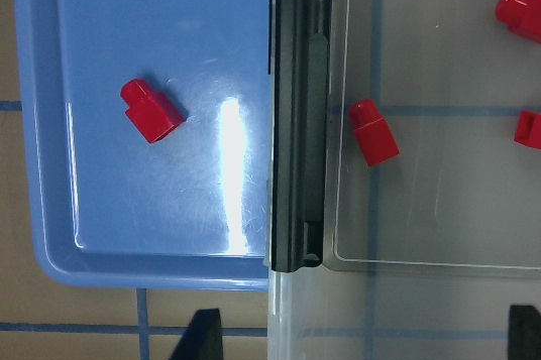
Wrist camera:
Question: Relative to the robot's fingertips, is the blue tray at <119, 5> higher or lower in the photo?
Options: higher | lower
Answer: higher

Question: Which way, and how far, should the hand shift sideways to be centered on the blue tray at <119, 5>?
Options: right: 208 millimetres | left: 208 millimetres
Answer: left: 208 millimetres

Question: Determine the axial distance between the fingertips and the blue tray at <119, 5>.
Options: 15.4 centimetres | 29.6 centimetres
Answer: 29.6 centimetres

